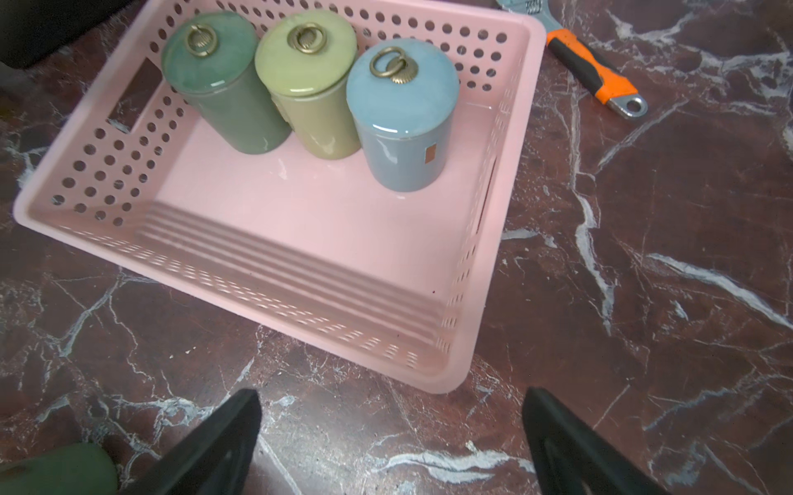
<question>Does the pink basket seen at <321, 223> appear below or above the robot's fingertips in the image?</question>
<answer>above</answer>
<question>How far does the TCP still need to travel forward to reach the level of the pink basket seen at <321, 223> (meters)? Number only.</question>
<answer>0.186</answer>
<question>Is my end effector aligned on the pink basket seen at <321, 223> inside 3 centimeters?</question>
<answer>no</answer>
